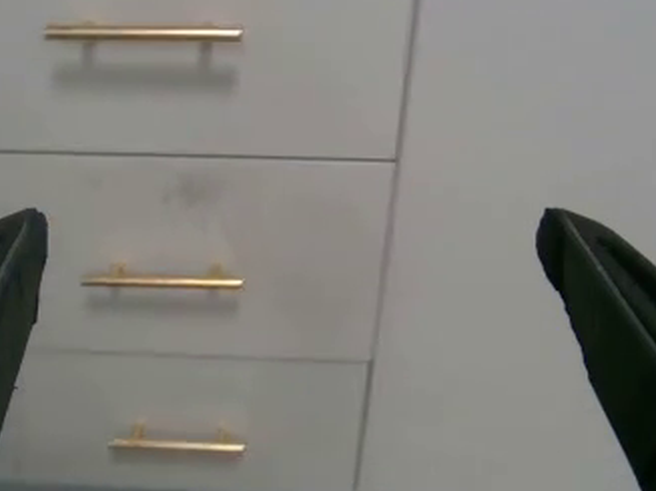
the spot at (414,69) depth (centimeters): 50.3
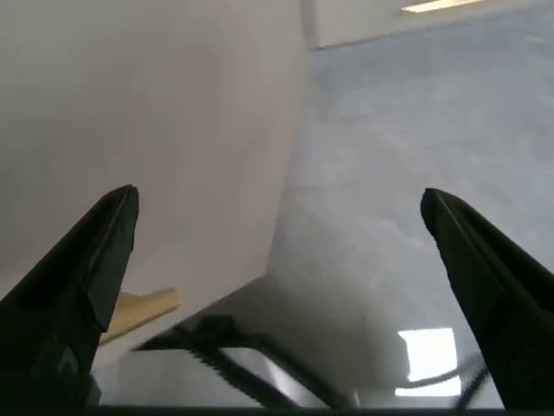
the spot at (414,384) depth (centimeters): 73.2
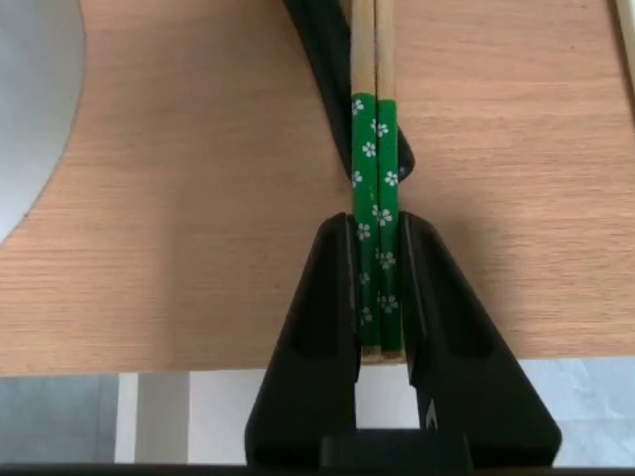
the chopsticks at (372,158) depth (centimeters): 12.5
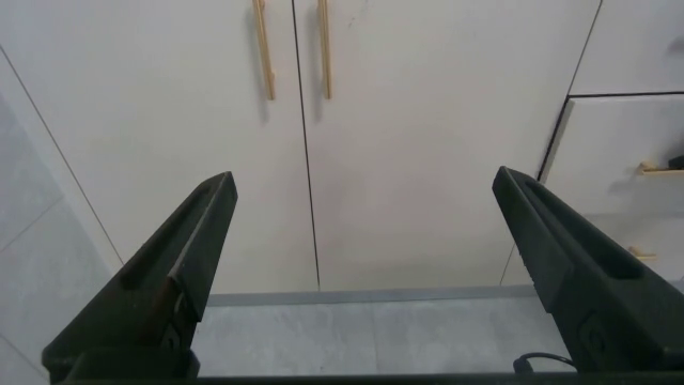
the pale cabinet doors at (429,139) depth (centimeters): 54.6
